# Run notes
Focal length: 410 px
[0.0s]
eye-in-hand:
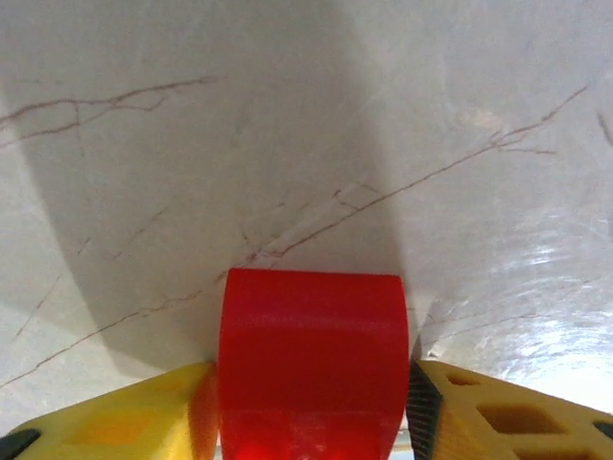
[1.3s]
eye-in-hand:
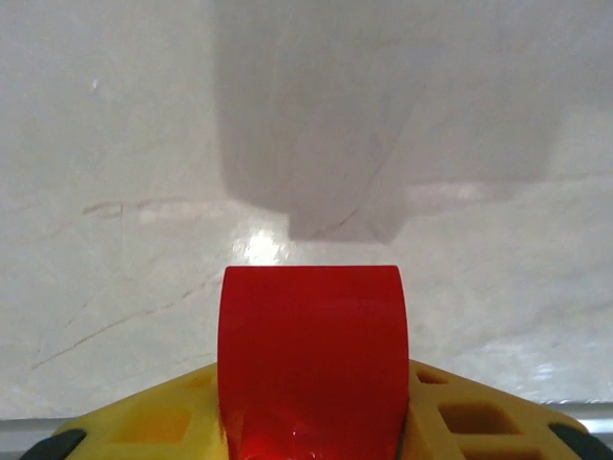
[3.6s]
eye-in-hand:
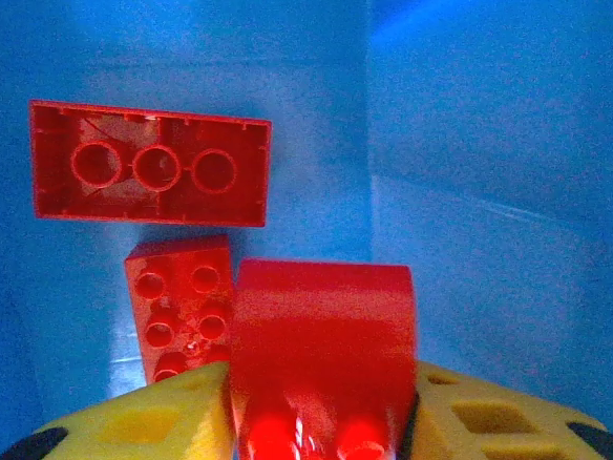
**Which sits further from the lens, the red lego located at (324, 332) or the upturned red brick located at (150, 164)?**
upturned red brick

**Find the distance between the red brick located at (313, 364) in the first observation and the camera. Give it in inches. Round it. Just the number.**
3

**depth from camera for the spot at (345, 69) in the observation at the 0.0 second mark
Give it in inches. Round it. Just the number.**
2

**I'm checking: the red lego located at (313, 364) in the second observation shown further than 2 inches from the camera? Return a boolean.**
True

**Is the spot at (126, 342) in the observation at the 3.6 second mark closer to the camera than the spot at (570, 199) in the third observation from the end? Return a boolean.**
False

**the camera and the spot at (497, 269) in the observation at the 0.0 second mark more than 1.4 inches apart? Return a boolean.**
True

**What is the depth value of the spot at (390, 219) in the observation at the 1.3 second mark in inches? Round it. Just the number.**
5

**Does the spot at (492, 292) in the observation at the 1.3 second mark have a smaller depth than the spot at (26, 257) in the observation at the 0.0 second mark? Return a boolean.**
False

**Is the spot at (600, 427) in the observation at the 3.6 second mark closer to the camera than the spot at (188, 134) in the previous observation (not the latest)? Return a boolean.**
True

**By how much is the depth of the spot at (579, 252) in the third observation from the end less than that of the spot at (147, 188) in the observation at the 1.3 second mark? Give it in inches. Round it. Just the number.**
2

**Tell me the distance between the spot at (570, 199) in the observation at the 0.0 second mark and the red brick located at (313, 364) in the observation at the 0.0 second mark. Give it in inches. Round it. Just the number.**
2

